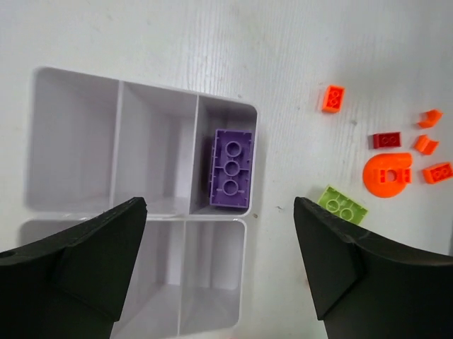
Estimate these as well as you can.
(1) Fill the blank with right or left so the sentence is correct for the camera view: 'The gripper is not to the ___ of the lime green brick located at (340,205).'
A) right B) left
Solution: A
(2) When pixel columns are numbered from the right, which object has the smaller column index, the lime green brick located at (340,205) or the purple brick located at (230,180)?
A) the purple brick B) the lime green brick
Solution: B
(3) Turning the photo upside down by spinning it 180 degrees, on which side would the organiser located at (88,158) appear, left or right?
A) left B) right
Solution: B
